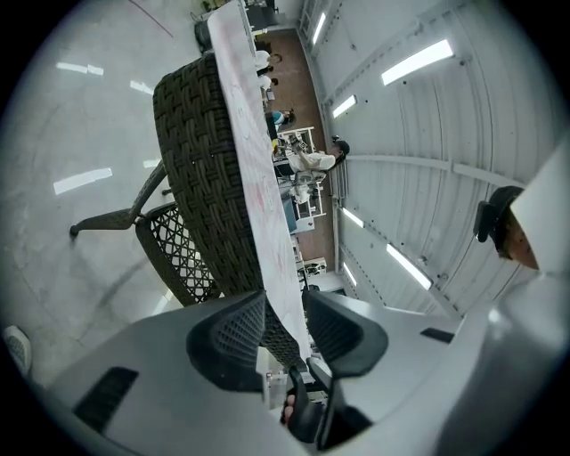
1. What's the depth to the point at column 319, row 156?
about 138.6cm
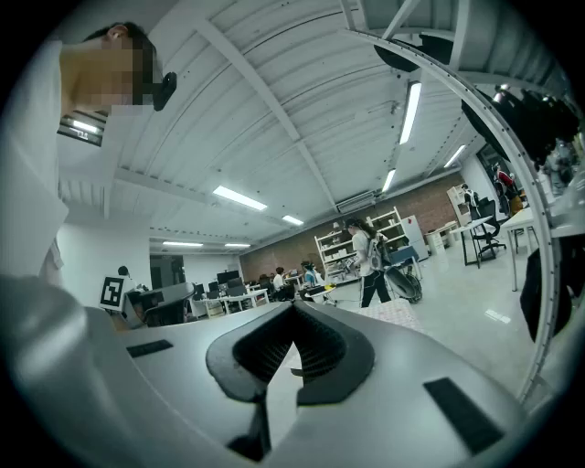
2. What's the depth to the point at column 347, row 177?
about 323.7cm
